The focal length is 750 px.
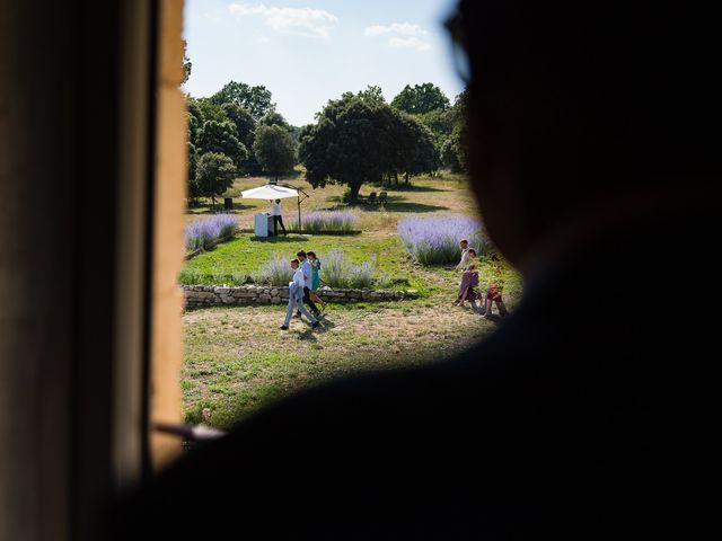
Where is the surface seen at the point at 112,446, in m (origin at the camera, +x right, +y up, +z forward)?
(-0.47, -0.33, 1.40)

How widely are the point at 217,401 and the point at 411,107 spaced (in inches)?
2163

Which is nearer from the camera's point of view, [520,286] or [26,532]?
[520,286]

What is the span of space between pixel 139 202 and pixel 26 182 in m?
0.24

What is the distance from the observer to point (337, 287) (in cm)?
1507

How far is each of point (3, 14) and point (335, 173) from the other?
32514 mm

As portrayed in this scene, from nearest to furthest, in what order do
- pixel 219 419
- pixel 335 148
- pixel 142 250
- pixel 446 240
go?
pixel 142 250
pixel 219 419
pixel 446 240
pixel 335 148

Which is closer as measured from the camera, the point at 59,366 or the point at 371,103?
the point at 59,366

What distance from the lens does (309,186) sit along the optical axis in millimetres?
43062

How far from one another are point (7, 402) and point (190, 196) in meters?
32.0

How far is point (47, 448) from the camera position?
146cm

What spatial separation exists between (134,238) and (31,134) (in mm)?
304

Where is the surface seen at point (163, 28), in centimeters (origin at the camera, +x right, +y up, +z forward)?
(-41, 50, 155)

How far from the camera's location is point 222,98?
68250 mm

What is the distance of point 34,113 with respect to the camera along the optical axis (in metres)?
1.47

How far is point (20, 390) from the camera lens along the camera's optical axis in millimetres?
1490

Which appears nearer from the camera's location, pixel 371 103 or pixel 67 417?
pixel 67 417

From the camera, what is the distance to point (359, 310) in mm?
13836

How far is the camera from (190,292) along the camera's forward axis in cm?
1462

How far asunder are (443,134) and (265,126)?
10778 millimetres

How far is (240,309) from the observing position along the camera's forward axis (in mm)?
14258

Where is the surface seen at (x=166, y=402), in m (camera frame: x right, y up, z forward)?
(-0.42, -0.29, 1.61)

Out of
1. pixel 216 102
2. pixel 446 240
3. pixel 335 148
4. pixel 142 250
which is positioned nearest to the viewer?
pixel 142 250
